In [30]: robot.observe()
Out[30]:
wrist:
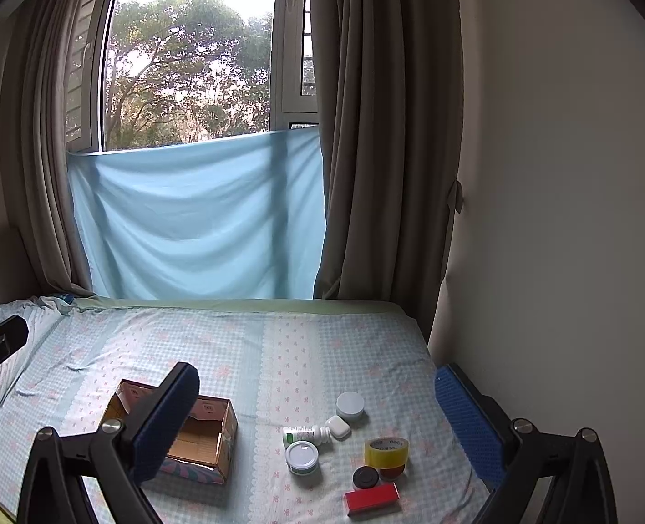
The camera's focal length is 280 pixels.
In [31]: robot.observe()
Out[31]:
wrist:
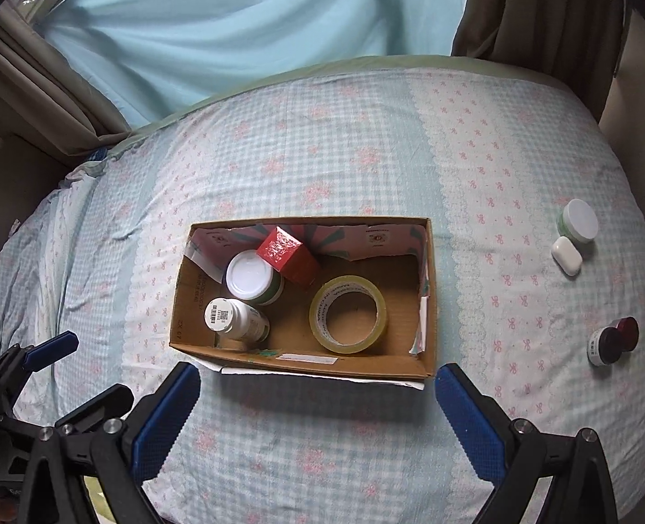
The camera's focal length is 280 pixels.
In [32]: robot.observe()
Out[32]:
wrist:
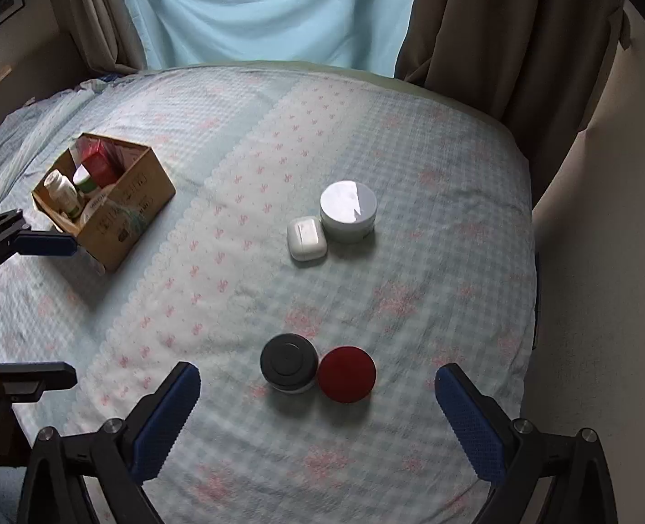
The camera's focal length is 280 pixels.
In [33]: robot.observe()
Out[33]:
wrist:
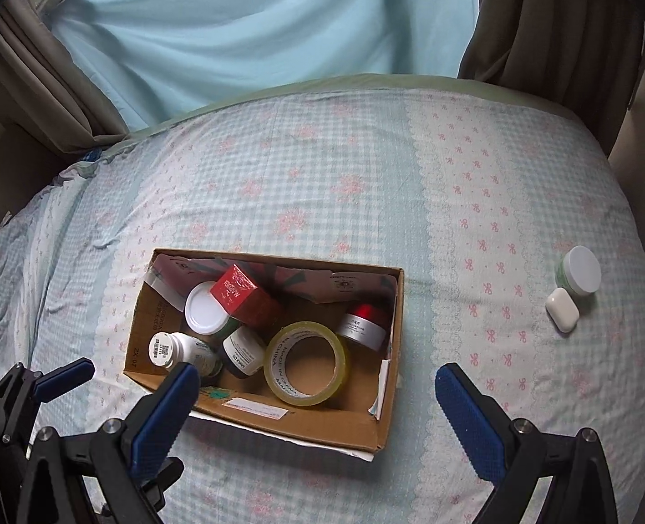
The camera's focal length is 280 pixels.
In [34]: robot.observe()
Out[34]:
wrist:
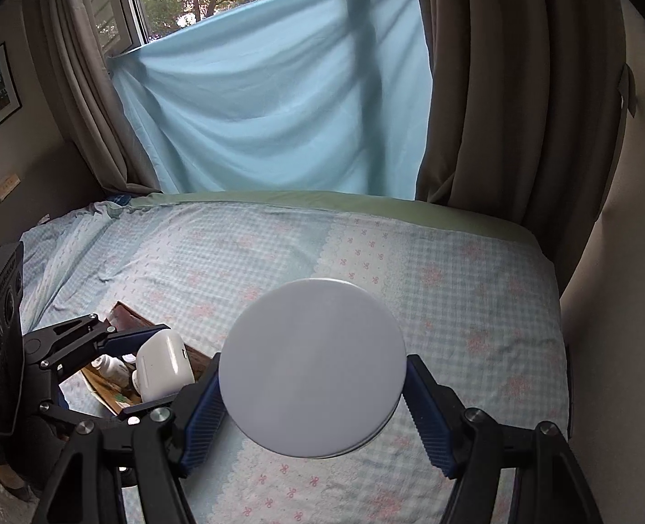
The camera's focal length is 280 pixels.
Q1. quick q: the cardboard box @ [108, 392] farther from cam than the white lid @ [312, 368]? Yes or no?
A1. yes

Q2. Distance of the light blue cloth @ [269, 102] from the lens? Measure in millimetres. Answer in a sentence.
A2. Looking through the camera, the light blue cloth @ [269, 102] is about 813 millimeters away.

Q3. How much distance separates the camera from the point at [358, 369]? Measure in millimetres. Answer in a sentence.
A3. In this image, the depth of the point at [358, 369] is roughly 84 millimeters.

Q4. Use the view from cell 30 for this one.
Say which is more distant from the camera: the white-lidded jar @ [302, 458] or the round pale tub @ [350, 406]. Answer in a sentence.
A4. Of the white-lidded jar @ [302, 458] and the round pale tub @ [350, 406], the camera is farther from the round pale tub.

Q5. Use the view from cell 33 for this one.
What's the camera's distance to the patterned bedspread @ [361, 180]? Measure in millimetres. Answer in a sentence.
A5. The camera depth at the patterned bedspread @ [361, 180] is 419 millimeters.

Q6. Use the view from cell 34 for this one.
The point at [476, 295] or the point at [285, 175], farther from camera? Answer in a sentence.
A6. When the point at [476, 295] and the point at [285, 175] are compared by camera distance, the farther is the point at [285, 175].

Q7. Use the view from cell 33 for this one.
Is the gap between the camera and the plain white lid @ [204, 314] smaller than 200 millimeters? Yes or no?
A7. no

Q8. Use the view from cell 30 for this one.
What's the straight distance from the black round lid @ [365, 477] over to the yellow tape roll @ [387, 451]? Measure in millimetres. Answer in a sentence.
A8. The black round lid @ [365, 477] and the yellow tape roll @ [387, 451] are 71 millimeters apart.

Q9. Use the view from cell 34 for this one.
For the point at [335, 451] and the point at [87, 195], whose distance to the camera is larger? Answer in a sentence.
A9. Depth comparison of the point at [335, 451] and the point at [87, 195]: the farther is the point at [87, 195].

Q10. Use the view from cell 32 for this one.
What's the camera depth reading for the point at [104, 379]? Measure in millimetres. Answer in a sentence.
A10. Seen from the camera, the point at [104, 379] lies at a depth of 252 millimeters.

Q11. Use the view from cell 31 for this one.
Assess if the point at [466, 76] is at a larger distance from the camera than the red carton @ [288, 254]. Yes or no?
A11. yes

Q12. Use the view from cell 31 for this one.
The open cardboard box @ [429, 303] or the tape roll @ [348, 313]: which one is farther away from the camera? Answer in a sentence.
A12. Comparing the tape roll @ [348, 313] and the open cardboard box @ [429, 303], the more distant object is the tape roll.

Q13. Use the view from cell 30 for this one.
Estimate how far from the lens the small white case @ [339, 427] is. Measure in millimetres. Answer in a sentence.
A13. The small white case @ [339, 427] sits 568 millimeters from the camera.

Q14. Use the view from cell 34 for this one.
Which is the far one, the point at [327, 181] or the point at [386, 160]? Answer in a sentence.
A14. Comparing the point at [327, 181] with the point at [386, 160], the object at greater depth is the point at [327, 181].

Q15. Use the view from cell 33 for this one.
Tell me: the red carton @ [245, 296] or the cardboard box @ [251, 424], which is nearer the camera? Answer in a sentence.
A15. Depth-wise, of the red carton @ [245, 296] and the cardboard box @ [251, 424], the nearer is the cardboard box.

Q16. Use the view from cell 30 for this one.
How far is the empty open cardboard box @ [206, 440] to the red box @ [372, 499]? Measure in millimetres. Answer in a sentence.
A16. The distance from the empty open cardboard box @ [206, 440] to the red box @ [372, 499] is 398 millimeters.

